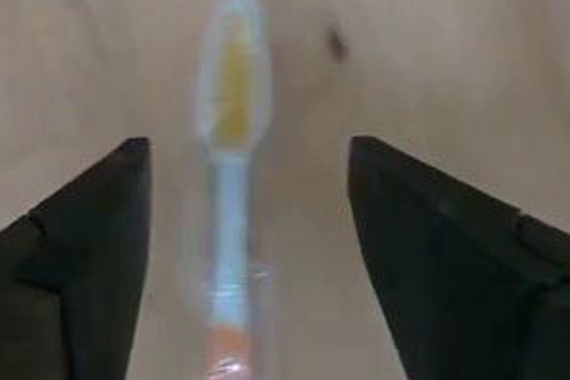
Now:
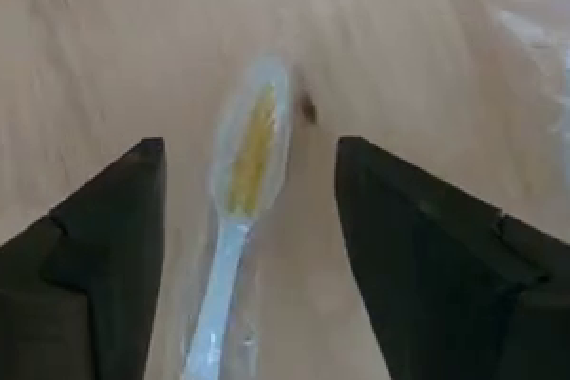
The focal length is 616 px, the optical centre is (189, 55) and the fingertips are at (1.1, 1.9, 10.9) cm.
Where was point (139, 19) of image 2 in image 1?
out of view
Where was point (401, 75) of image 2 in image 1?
[435, 4]
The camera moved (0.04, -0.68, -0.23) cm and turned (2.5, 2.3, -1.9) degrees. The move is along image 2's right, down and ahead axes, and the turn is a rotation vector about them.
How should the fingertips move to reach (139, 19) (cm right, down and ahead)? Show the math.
Same point in image 1: out of view, so can't triangulate
Estimated depth ≈ 12.7 cm
Right of the camera = (x - centre x) * depth / focal length = (139 - 189) * 12.7 / 616 = -1.0 cm
Down from the camera = (y - centre y) * depth / focal length = (19 - 55) * 12.7 / 616 = -0.7 cm
Offset = (right, down, depth) - fingertips = (-1.0, -0.7, 12.7) - (1.1, 1.9, 10.9) = (-2.1, -2.6, 1.8) cm
Between the fingers? no
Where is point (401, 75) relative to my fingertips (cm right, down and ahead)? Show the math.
Same point in image 1: (435, 4)
Lens distortion: small
With the camera's turn undone = (435, 4) rotated by (-2.5, -2.3, 1.9) degrees = (407, 39)
Shift in y = 39 - 75 = -36 px
Pixels from centre = 39 - 55 = -16 px
Depth = (focal length * move down - pixels from centre * move ahead) / shift = (616 * (-0.68) - (-16) * (-0.23)) / (-36) = (-418.88 - 3.68) / (-36) = -422.56 / (-36) = 11.7 cm
Right of the camera = (x - centre x) * depth / focal length = (401 - 189) * 11.7 / 616 = 4.0 cm
Down from the camera = (y - centre y) * depth / focal length = (75 - 55) * 11.7 / 616 = 0.4 cm
Offset = (right, down, depth) - fingertips = (4.0, 0.4, 11.7) - (1.1, 1.9, 10.9) = (2.9, -1.5, 0.8) cm
Between the fingers? maybe
